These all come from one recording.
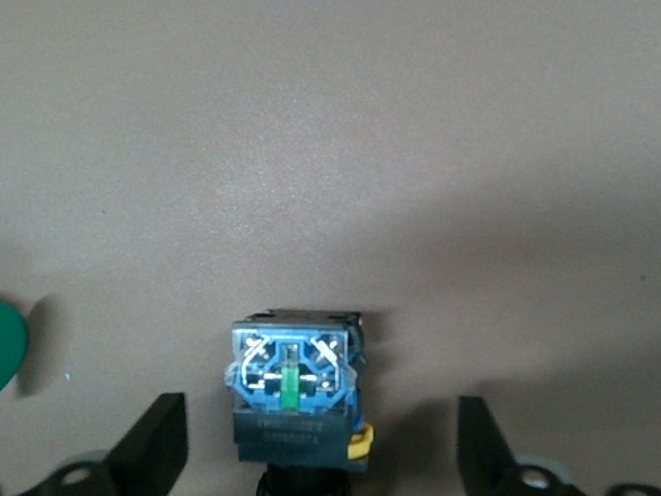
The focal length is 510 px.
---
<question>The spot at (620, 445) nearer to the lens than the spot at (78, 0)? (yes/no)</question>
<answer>Yes.</answer>
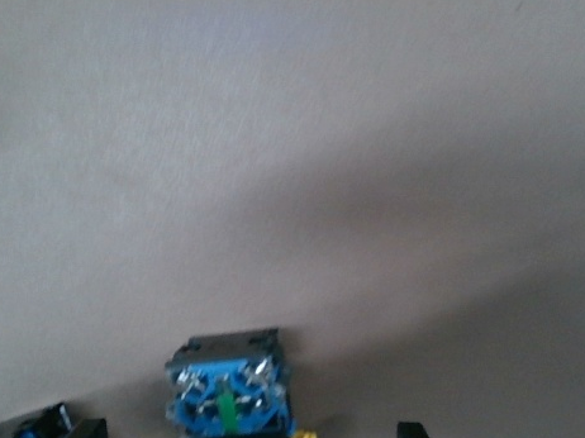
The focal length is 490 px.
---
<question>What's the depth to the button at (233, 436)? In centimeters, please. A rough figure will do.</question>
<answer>14</answer>
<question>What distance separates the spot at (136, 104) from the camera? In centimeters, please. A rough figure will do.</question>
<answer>17</answer>
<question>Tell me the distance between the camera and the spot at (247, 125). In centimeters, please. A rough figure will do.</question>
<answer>16</answer>
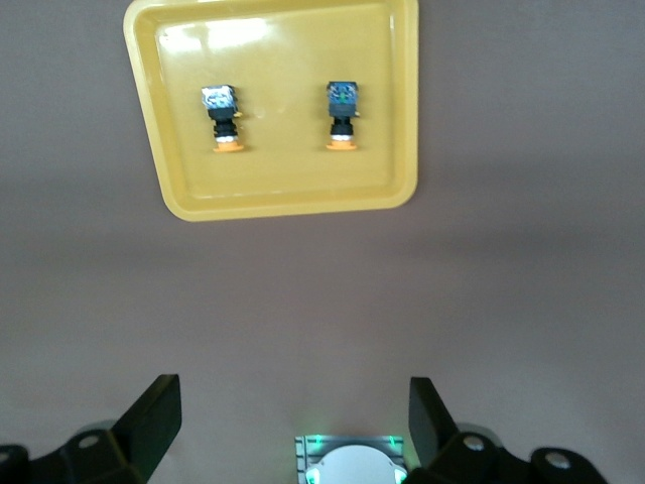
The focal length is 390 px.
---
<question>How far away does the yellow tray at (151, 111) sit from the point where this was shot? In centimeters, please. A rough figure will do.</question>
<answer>47</answer>
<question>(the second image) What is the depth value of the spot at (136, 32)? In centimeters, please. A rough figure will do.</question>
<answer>16</answer>
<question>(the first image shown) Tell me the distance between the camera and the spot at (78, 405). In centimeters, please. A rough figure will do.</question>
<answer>19</answer>
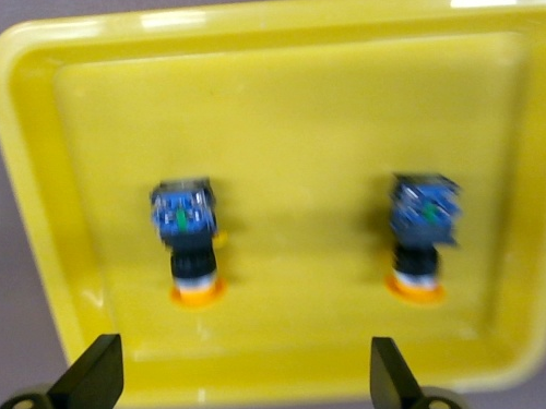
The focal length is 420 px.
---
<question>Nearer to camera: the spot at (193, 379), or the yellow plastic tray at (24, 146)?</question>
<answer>yellow plastic tray at (24, 146)</answer>
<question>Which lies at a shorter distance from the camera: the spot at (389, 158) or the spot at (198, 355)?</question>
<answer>spot at (389, 158)</answer>
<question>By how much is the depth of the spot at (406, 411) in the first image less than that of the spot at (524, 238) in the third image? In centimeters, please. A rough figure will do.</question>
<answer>38</answer>
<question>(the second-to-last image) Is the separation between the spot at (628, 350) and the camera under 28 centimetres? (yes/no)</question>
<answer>No.</answer>
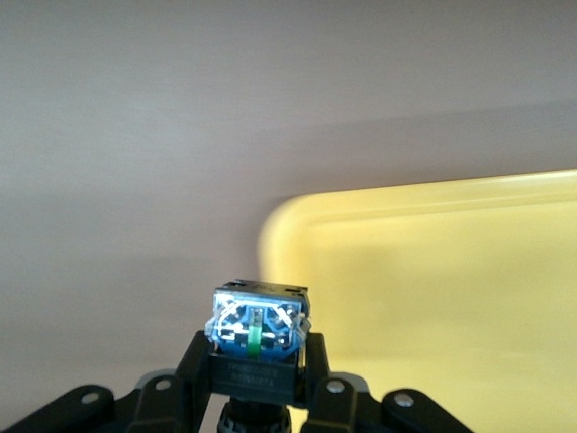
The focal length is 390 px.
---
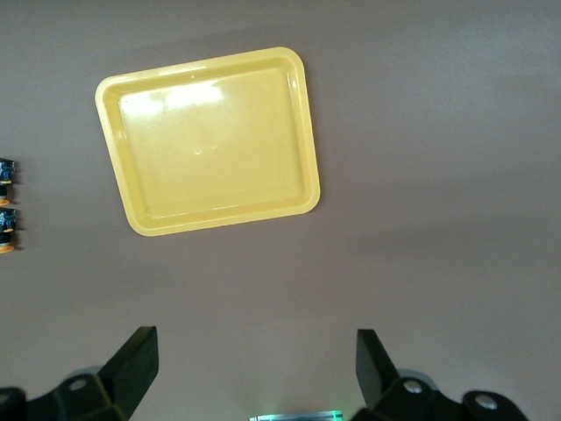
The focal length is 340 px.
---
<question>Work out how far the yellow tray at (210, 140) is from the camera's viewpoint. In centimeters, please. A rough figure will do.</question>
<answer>58</answer>
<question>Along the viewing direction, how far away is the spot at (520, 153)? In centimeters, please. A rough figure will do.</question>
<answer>57</answer>
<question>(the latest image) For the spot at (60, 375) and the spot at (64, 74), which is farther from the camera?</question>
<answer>spot at (60, 375)</answer>
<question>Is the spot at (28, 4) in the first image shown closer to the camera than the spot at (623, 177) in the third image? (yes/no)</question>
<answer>Yes.</answer>
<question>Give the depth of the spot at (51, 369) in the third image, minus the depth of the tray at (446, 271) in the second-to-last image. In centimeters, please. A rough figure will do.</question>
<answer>39</answer>
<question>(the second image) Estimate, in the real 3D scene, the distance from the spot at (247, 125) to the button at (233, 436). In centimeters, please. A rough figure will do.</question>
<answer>10</answer>
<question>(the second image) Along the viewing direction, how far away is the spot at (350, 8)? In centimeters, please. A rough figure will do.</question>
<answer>16</answer>
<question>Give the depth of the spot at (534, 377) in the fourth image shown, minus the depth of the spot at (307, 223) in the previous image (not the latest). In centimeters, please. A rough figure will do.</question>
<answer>9</answer>
